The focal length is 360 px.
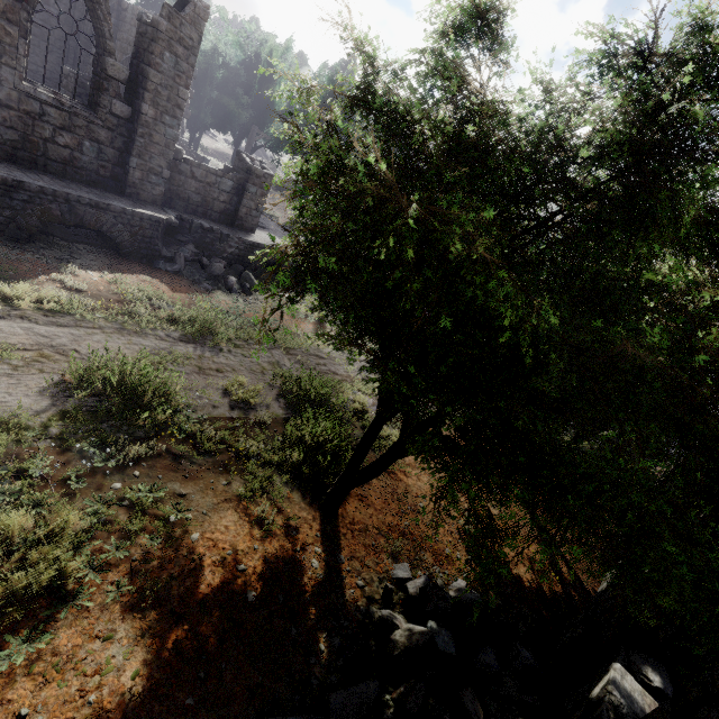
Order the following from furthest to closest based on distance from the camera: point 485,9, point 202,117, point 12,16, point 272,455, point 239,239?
point 202,117 > point 239,239 > point 12,16 > point 272,455 > point 485,9

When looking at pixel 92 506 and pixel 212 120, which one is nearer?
pixel 92 506

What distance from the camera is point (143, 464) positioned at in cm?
555

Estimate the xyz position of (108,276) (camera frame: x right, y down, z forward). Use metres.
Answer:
(-7.14, -2.35, 10.22)

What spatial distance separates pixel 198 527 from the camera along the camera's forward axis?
5105mm

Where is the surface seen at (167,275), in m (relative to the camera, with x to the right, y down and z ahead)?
(-6.58, -2.88, 12.35)

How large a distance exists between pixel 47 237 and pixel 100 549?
10.6 metres

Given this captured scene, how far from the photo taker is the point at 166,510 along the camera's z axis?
16.7 feet

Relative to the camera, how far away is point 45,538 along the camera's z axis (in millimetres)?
4023

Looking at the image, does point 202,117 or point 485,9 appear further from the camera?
point 202,117

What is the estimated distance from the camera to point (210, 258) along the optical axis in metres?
14.5

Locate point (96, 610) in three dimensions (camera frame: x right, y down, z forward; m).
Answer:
(-2.77, 2.64, 3.77)

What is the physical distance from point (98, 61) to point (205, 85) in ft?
67.1

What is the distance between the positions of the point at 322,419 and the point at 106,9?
1269 cm

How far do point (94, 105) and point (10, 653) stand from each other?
45.6ft

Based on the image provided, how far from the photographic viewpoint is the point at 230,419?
747 centimetres

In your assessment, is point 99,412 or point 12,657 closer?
point 12,657

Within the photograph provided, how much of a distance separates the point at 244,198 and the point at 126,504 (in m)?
14.6

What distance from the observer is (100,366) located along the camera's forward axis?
6.39 m

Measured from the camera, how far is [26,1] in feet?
28.9

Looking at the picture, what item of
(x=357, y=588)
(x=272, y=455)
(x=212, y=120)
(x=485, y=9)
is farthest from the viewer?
(x=212, y=120)

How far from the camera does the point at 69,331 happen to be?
726 cm

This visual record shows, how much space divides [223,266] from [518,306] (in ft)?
45.3
